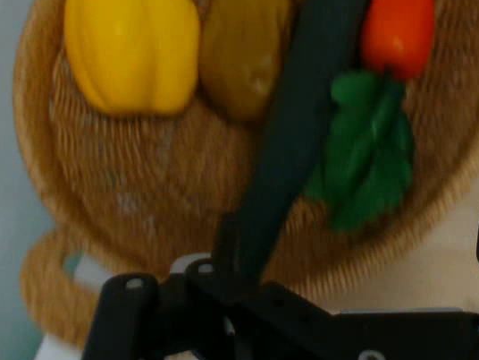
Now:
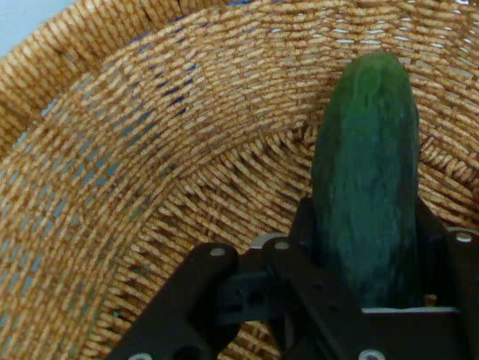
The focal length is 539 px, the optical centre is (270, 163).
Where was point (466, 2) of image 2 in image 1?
out of view
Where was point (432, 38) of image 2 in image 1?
out of view
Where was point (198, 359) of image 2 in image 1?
on the gripper
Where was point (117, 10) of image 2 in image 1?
out of view
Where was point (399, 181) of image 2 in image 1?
out of view
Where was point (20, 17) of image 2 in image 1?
out of view
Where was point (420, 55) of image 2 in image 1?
out of view
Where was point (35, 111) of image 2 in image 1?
out of view
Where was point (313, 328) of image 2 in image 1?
on the gripper
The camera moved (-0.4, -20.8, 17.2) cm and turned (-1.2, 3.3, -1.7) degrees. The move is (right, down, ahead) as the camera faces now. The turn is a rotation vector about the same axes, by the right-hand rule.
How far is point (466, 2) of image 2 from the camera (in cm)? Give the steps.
Same point in image 1: out of view, so can't triangulate
Estimated depth ≈ 18.5 cm
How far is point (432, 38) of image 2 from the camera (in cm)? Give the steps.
Same point in image 1: out of view, so can't triangulate
Estimated depth ≈ 20.0 cm
